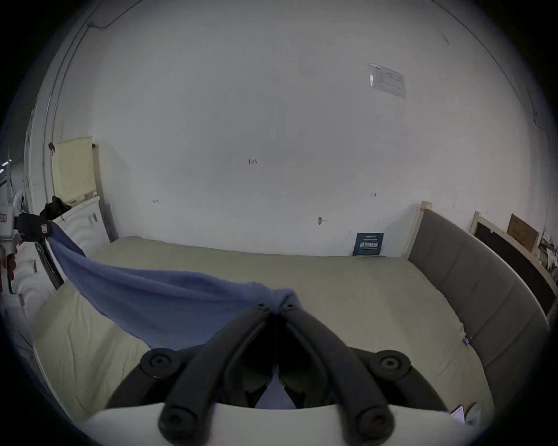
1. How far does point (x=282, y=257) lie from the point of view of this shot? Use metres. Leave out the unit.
0.834
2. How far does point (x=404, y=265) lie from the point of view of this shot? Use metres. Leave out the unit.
0.715
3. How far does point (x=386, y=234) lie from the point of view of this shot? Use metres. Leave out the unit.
0.835
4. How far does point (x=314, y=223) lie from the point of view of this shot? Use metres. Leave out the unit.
0.835
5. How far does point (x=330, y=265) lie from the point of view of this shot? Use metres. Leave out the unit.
0.771
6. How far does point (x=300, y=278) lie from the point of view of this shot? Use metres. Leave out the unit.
0.683
